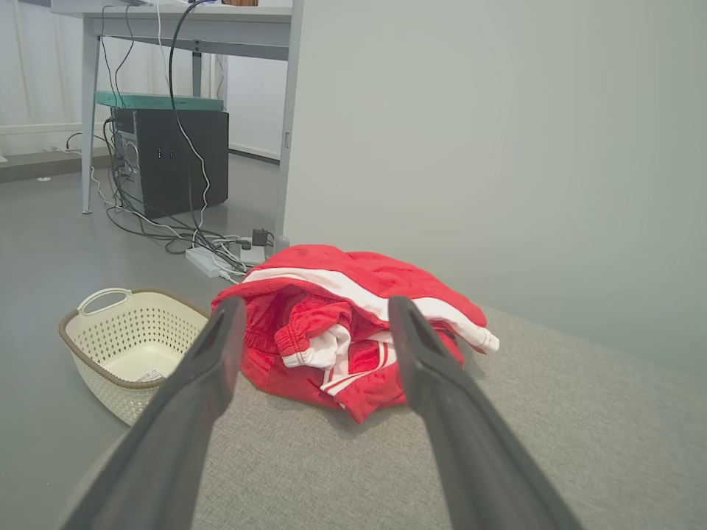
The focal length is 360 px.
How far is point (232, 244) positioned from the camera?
4.693 feet

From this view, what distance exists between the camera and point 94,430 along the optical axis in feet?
2.084

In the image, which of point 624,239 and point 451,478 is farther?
point 624,239

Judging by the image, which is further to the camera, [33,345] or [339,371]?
[33,345]

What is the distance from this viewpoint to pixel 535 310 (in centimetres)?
77.6

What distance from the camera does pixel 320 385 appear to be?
289 mm

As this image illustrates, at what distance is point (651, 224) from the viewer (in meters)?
0.652

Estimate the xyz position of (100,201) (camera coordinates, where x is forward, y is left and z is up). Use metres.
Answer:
(1.668, 1.233, 0.314)

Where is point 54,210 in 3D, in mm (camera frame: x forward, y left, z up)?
(1501, 1339, 250)

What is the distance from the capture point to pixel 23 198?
157.1 cm

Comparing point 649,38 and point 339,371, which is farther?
point 649,38

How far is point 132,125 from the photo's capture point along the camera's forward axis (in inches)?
53.32

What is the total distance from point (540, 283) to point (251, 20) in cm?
89.9

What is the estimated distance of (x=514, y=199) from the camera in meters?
0.731

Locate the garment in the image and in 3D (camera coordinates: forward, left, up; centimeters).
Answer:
[345,327], at (30.3, 0.6, -5.2)

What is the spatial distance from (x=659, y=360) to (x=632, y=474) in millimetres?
570

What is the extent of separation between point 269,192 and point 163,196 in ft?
2.481

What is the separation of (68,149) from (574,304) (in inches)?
102.39
